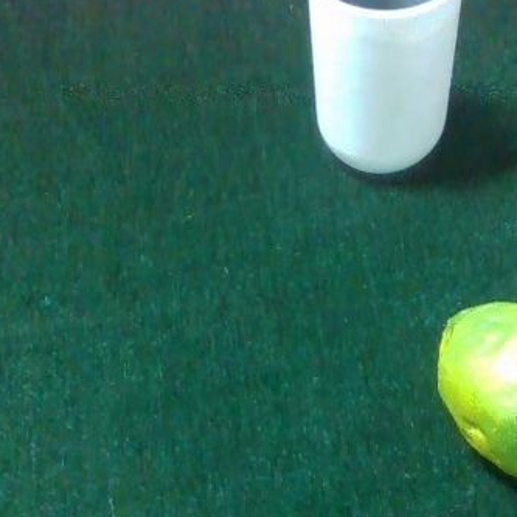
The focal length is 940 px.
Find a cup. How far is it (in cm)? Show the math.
Location: (384, 47)
Edge pixels: (314, 83), (451, 83)
Size in the image = 451 - 314 = 137 px
Physical size: about 6.7 cm
Distance = focal length * physical size / size in the image = 940 * 6.7 / 137 = 46.0 cm
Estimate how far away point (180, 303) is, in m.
0.457
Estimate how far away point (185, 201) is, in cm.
49.5
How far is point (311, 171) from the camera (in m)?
0.503
